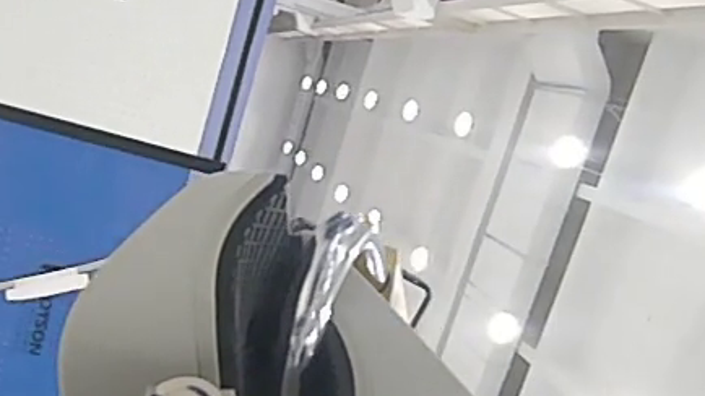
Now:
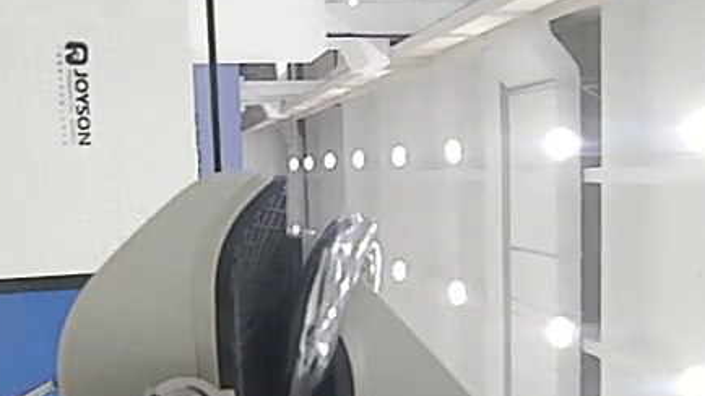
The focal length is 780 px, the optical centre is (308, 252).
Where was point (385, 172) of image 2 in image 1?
[391, 122]
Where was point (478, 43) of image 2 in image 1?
[525, 27]
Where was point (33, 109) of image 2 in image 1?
out of view
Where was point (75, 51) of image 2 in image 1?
out of view
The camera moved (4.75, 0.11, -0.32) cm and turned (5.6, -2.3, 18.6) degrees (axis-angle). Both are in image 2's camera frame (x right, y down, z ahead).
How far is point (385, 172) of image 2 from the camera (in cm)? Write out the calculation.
Match in image 1: (391, 122)
Lens distortion: small
Without the rotation = (391, 122) rotated by (-5.6, 2.3, -18.6) degrees = (388, 173)
Disparity in x = 388 - 385 = 3 px, too small to triangulate
Depth ≈ 1085.8 cm
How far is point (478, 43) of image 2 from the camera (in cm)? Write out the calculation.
Match in image 1: (525, 27)
Lens distortion: small
Without the rotation = (525, 27) rotated by (-5.6, 2.3, -18.6) degrees = (482, 44)
Disparity in x = 482 - 478 = 4 px, too small to triangulate
Depth ≈ 930.5 cm
